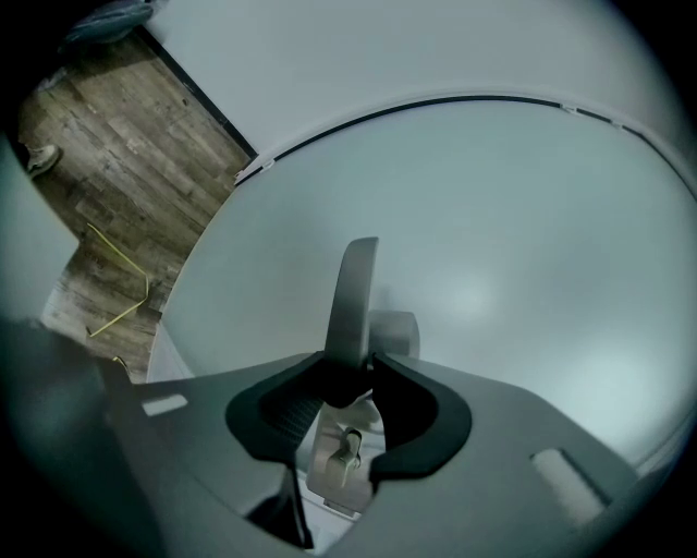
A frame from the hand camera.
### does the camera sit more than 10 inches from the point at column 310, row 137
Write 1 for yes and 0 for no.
1

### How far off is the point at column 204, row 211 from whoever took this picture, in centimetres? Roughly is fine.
roughly 66 centimetres

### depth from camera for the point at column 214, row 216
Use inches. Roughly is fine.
roughly 28 inches

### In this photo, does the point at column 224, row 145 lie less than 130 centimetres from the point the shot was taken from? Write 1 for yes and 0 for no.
1

